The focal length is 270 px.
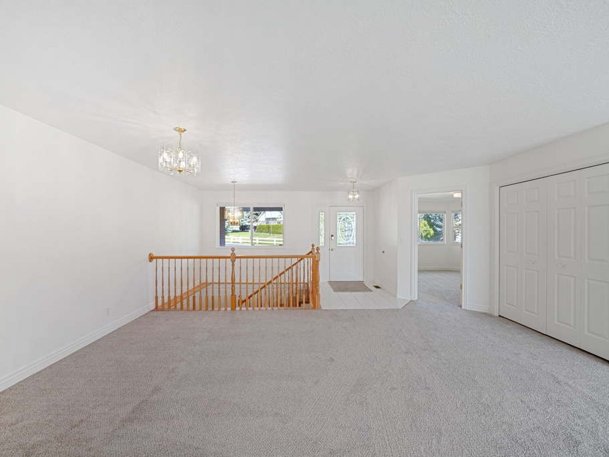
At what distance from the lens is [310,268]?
19.8 feet

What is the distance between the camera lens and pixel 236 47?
1558 millimetres

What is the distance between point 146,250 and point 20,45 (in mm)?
3500

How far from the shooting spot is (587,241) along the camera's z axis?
295 centimetres

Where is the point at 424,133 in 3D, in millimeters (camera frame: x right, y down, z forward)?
(1329, -1049, 2954)

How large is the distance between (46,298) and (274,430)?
266 centimetres

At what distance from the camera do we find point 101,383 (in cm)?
241

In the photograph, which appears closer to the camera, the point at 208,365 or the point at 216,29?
the point at 216,29

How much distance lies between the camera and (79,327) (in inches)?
123

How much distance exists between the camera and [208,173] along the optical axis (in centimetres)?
503

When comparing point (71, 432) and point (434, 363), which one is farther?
point (434, 363)

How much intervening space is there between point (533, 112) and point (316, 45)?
7.22ft

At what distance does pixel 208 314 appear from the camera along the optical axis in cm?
440

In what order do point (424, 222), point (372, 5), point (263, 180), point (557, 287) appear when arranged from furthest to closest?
point (424, 222) → point (263, 180) → point (557, 287) → point (372, 5)

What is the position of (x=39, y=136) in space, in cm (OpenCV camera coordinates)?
(-262, -91, 265)

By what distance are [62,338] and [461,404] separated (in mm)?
3939

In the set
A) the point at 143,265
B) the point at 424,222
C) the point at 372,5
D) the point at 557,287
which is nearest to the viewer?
the point at 372,5

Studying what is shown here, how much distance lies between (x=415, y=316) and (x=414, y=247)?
4.67ft

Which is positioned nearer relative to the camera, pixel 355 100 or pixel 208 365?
pixel 355 100

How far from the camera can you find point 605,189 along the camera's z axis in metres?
2.78

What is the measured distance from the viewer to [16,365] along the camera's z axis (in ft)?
7.98

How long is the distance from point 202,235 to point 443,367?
249 inches

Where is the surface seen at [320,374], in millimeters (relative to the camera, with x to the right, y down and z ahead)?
(153, 1401, 2568)
